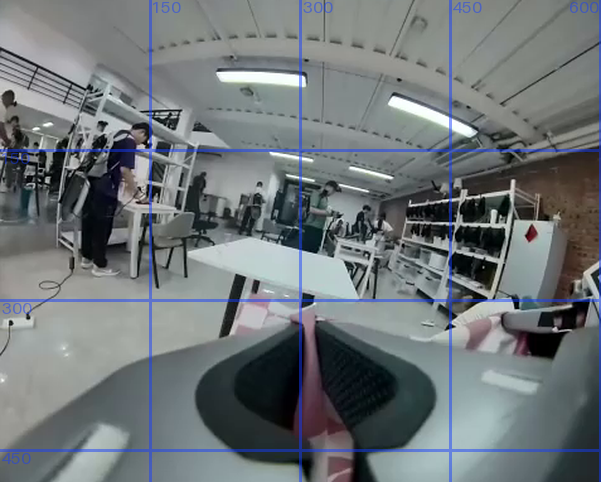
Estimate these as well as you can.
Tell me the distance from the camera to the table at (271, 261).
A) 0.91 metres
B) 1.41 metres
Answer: A)
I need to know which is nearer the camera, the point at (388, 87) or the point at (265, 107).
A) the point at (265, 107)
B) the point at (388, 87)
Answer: B)
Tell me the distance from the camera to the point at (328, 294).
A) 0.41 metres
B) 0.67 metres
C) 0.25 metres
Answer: B)
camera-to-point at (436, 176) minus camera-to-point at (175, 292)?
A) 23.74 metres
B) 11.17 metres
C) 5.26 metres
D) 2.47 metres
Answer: D)
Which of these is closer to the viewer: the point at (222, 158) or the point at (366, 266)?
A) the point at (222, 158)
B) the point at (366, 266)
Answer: B)
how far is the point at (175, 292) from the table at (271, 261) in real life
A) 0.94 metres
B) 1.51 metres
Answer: B)
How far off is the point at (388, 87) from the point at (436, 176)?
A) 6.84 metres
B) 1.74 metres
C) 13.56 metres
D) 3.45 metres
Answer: D)
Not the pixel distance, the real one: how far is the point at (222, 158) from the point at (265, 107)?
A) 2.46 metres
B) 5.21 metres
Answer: A)
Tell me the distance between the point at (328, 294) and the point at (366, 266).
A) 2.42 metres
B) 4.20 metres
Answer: A)
